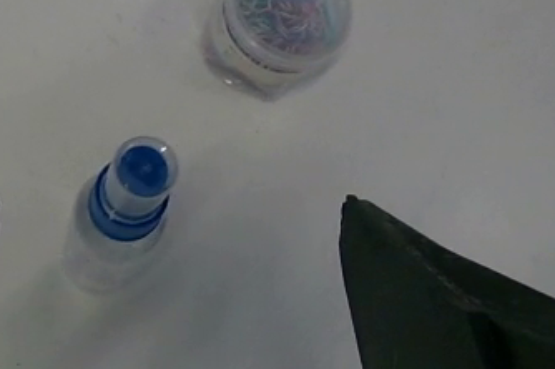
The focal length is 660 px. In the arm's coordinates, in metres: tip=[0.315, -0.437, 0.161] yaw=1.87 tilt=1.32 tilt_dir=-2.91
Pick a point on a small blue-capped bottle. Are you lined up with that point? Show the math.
Small blue-capped bottle: pixel (120, 208)
Where the gripper would land if lowered vertically: (98, 314)
Error right in the image ≈ -0.007 m, after correcting for the viewing angle (in raw pixels, the point is right of the landing spot)
Error up in the image ≈ 0.009 m
Image right, in the arm's axes = (cos(yaw), sin(yaw)) = (cos(1.87), sin(1.87)) = (-0.295, 0.956)
Image up, in the arm's axes = (-sin(yaw), cos(yaw)) = (-0.956, -0.295)
Move = error right × image right + error up × image up = -0.007 × (-0.295, 0.956) + 0.009 × (-0.956, -0.295) = (-0.007, -0.009) m
Goal = tip + move = (0.315, -0.437) + (-0.007, -0.009) = (0.308, -0.446) m
Length of the move = √((-0.007)² + (-0.009)²) = 0.011 m
Lined up (within 0.02 m)? 0.011 < 0.02, so yes
